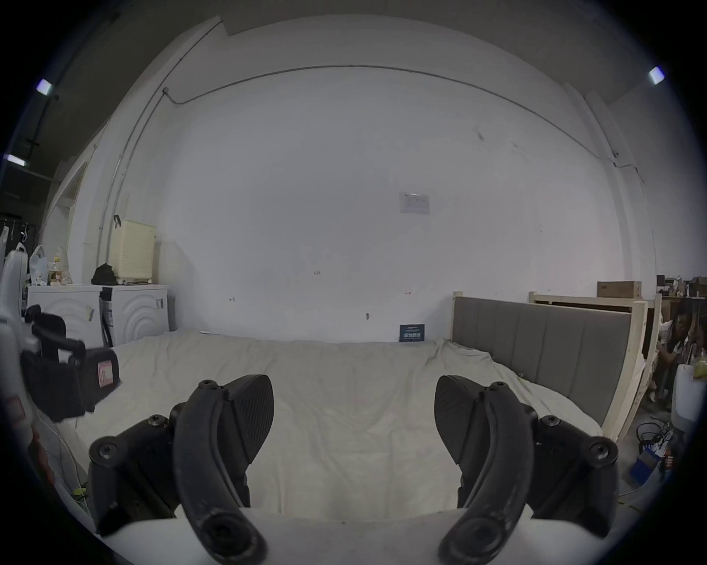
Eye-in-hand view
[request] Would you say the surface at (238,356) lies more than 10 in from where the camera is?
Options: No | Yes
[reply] Yes
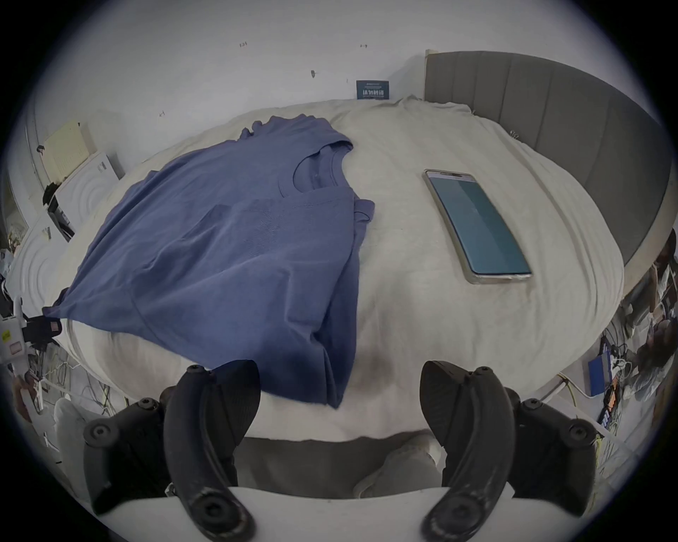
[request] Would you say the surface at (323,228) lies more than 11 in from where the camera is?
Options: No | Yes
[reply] No
